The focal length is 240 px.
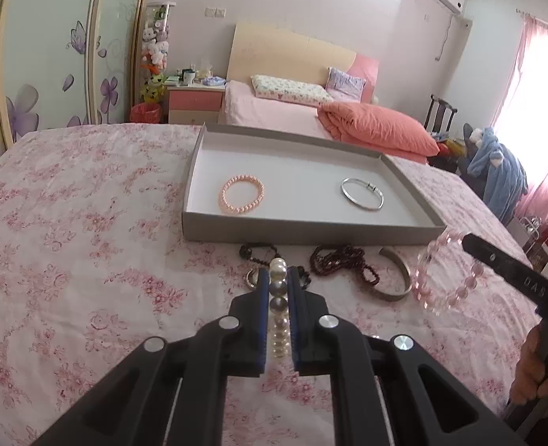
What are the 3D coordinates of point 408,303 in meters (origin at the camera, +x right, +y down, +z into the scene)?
(0.137, 0.084, 0.212)

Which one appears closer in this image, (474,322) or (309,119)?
(474,322)

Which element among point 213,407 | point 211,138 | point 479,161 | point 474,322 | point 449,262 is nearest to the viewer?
point 213,407

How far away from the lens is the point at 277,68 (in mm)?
1886

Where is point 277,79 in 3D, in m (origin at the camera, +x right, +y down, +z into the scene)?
(0.027, -1.252, 1.871)

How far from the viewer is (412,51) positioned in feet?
6.38

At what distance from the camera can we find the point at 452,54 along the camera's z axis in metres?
1.94

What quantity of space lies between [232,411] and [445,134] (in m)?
2.90

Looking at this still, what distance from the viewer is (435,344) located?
17.8 cm

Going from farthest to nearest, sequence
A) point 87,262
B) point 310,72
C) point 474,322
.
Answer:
1. point 310,72
2. point 474,322
3. point 87,262

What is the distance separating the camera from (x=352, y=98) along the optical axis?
2012 mm

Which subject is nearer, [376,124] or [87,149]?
[87,149]

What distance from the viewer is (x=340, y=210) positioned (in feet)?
0.99

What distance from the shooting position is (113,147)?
0.30 m

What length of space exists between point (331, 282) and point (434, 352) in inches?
5.11

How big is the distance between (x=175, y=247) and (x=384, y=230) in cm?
21.2

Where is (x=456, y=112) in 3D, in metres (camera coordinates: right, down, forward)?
(2.132, -1.271, 2.023)

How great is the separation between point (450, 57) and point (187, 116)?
3292 millimetres

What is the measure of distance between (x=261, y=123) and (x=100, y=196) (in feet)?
3.92

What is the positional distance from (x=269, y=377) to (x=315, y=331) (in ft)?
0.34

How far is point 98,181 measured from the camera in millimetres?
244

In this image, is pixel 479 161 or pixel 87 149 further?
pixel 479 161

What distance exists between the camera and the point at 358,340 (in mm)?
63
